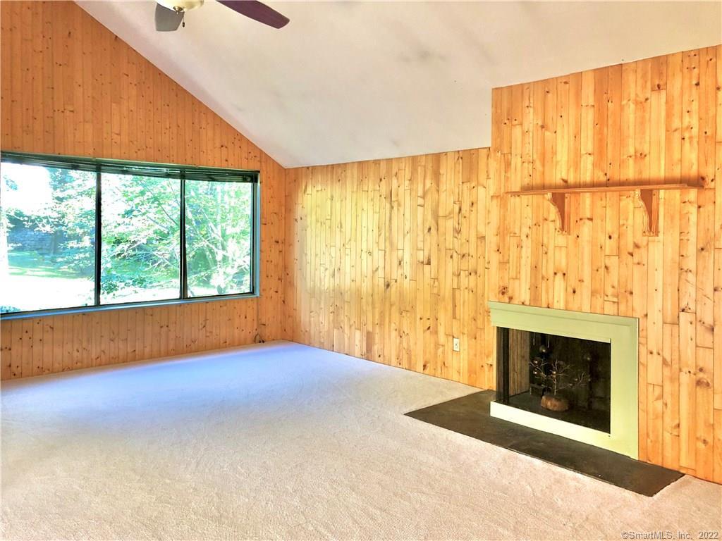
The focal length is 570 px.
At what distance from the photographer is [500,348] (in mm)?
4137

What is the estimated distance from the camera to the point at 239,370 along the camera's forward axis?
548 cm

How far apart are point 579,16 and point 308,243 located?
4.15 m

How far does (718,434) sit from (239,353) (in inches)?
180

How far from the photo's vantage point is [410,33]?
152 inches

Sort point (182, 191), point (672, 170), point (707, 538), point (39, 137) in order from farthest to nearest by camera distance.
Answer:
1. point (182, 191)
2. point (39, 137)
3. point (672, 170)
4. point (707, 538)

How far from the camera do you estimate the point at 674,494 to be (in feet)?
9.50

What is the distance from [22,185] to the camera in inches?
200

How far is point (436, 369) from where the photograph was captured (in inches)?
210

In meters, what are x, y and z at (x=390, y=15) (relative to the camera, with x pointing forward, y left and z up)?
(3.76, -0.19, 1.70)

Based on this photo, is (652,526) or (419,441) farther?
(419,441)

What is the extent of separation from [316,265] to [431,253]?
1757 millimetres

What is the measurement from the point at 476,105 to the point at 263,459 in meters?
2.98

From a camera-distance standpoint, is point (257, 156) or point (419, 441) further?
point (257, 156)

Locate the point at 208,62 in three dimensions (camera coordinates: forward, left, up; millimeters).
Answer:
(5230, 1410, 1925)

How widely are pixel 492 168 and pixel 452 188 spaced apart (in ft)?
2.78

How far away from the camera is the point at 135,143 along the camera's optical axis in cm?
572

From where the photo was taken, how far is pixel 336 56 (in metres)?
4.39

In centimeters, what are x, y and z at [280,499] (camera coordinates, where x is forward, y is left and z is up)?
(285, 40, -116)

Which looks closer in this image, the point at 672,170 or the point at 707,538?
the point at 707,538

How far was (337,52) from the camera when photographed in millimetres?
4352

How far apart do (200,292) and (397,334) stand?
230 cm

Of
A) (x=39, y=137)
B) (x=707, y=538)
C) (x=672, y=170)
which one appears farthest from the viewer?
(x=39, y=137)
